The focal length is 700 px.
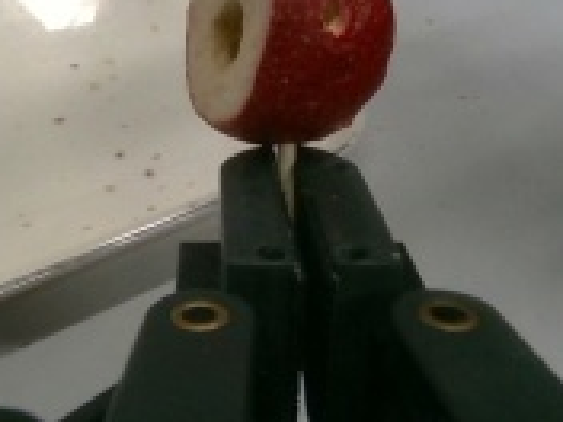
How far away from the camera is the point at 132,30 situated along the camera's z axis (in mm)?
216

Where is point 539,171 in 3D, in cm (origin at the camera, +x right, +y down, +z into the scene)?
(8.7, -1.4, 24.6)

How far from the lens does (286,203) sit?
0.304 ft

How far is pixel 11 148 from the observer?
0.172 m

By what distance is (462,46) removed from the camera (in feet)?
0.922

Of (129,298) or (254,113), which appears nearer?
(254,113)

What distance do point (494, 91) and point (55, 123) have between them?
6.56 inches

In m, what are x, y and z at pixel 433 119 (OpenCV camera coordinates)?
(0.052, -0.032, 0.245)

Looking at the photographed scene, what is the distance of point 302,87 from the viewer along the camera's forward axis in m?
0.089

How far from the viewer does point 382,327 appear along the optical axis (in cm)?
7.5

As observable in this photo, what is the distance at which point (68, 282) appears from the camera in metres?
0.159

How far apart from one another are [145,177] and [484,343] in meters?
0.127

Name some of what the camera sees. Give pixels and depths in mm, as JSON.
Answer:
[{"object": "thin wooden skewer", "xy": [286, 161], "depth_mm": 101}]

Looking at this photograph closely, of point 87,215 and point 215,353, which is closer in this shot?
point 215,353

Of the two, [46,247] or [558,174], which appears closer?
[46,247]

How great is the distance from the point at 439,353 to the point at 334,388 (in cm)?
1.6

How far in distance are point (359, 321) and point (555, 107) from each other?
225 millimetres

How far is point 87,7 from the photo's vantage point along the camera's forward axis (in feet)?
0.706
